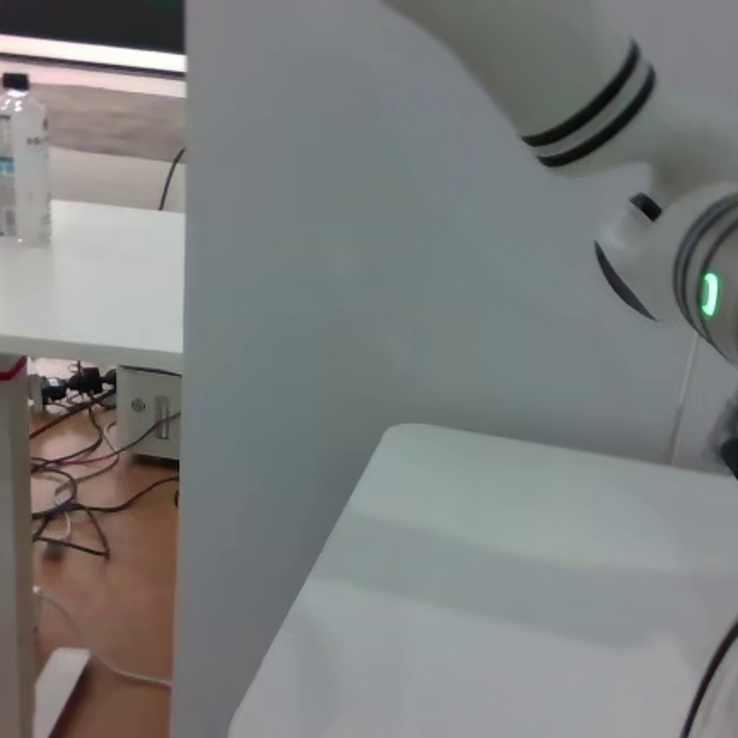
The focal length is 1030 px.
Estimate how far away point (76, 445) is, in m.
1.62
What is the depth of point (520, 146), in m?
0.69
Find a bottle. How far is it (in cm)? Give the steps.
Location: (17, 163)
Edges: (15, 73), (22, 241)
Span in the image = √((22 − 15)² + (241 − 73)²) = 168 px
Physical span ≈ 16.7 cm
Depth = focal length × physical span ÷ span in the image = 1030 × 16.7 ÷ 168 = 102.4 cm
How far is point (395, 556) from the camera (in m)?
0.59
